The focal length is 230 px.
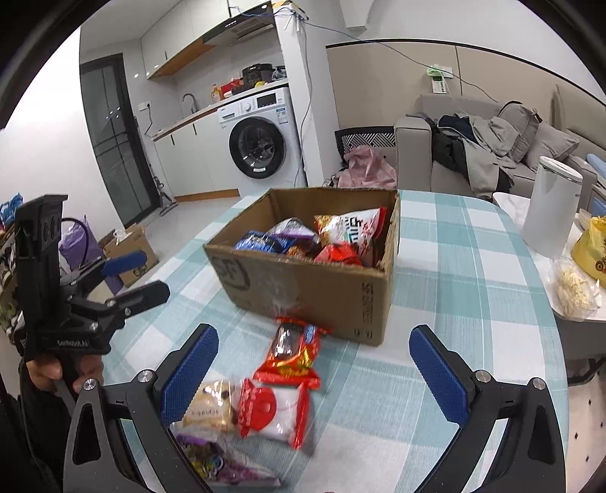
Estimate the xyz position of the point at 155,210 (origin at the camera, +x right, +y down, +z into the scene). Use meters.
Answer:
(-1.996, -0.660, 2.376)

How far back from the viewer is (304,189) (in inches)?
13.71

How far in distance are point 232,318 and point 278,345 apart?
0.11 meters

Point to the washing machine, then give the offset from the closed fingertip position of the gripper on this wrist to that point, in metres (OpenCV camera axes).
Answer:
[261, 142], offset (-0.428, -1.019, 1.565)

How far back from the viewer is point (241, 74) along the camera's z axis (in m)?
1.72

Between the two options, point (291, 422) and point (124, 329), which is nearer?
point (291, 422)

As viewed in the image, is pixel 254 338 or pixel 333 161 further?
pixel 333 161

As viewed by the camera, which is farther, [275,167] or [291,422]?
[275,167]

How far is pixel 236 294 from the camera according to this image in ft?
0.99

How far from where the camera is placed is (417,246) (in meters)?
0.37

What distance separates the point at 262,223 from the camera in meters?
0.36

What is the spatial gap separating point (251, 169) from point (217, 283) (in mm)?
1668

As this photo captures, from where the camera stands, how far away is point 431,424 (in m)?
0.16

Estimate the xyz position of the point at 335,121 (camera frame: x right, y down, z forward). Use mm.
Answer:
(189, -1254, 1786)

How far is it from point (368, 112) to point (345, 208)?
1.99 m

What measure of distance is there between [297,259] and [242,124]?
1.80 m

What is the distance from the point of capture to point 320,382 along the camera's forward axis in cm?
21.1

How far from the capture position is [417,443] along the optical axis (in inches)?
5.89
